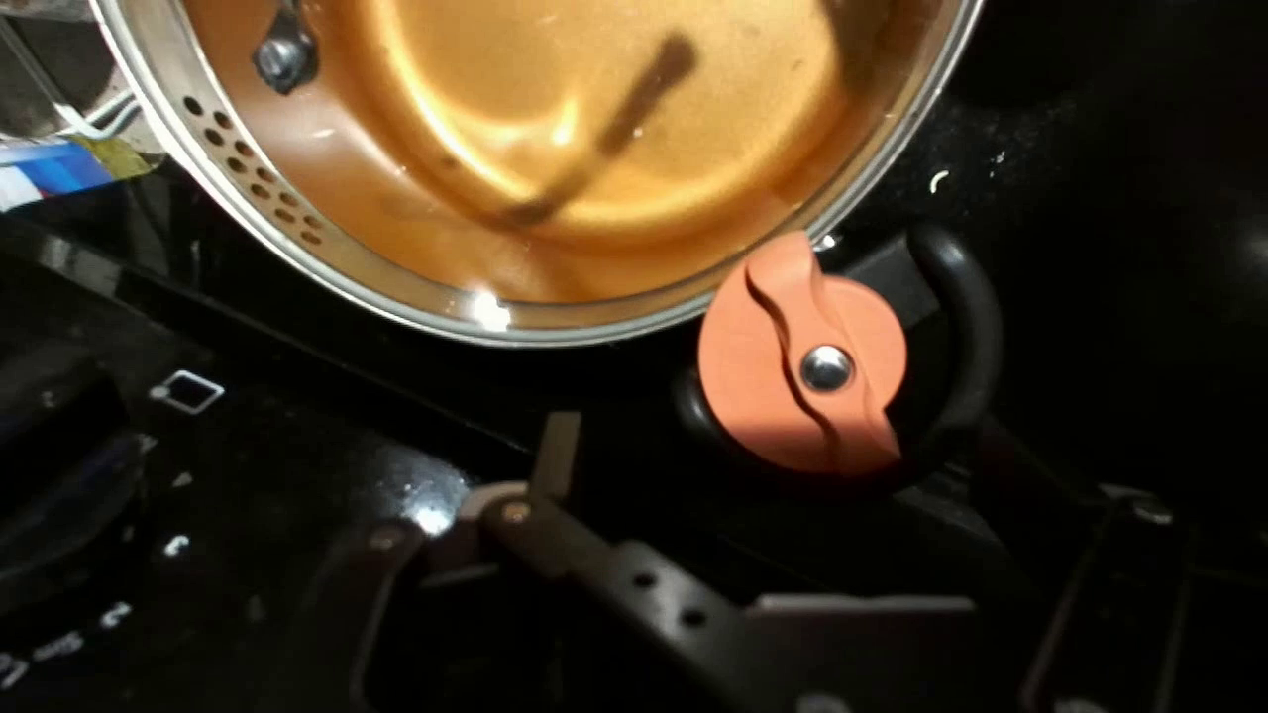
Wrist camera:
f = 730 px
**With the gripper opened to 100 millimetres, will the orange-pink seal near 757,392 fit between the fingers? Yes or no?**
yes

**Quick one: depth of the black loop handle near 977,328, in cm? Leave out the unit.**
17.4

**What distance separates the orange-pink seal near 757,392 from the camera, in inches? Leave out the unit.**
7.2

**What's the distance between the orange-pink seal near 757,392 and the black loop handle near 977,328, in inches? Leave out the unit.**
2.1

